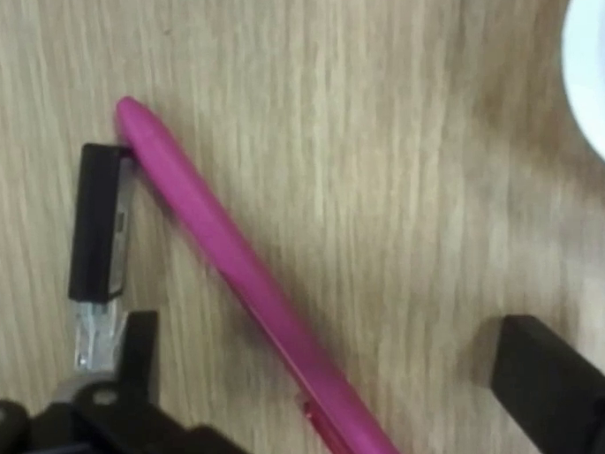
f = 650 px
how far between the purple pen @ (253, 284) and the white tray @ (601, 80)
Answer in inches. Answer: 3.2 inches
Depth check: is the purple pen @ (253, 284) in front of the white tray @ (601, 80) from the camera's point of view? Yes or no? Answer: No
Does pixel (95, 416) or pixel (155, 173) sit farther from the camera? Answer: Pixel (155, 173)
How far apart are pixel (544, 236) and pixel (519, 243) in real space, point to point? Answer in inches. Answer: 0.2 inches
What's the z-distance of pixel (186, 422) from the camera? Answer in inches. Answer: 6.7 inches
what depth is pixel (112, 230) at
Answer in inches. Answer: 5.9 inches
